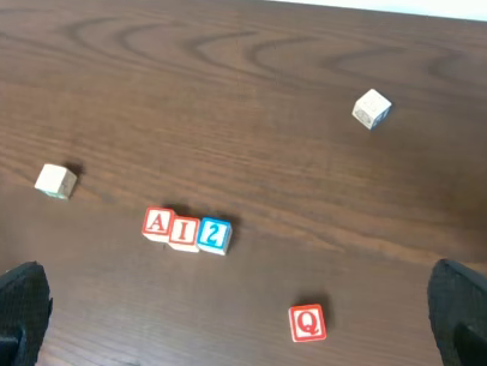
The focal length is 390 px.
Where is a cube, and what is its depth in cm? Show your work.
Position in the image: (306, 318)
Edge pixels: (305, 306), (309, 340)
Size in pixels = sqrt((309 - 305)^2 + (340 - 306)^2) = 34 px
True size: about 3.0 cm
Depth = focal length * true size / size in pixels = 390 * 3.0 / 34 = 34.4 cm
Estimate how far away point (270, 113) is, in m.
0.500
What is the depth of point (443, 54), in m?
0.514
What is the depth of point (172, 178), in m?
0.474
